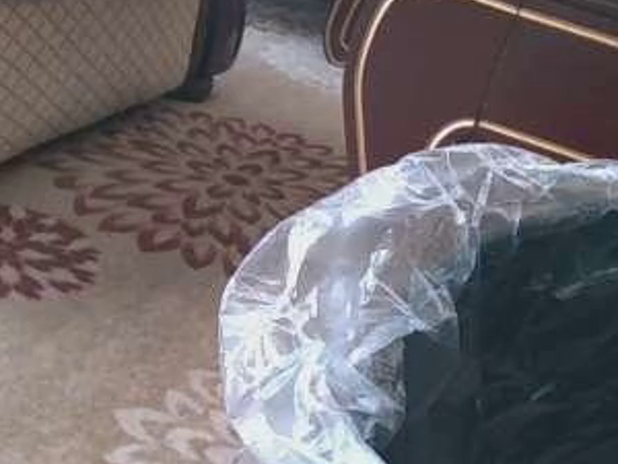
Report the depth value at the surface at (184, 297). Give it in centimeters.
Roughly 91.5 centimeters from the viewpoint.

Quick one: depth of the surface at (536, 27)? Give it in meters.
Roughly 0.637 meters from the viewpoint.

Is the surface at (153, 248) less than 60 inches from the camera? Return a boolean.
true

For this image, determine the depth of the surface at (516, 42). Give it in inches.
The depth is 25.4 inches.

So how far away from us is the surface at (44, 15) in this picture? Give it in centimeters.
Close to 96.3 centimeters.

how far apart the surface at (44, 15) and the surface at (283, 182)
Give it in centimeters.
The distance is about 45.7 centimeters.

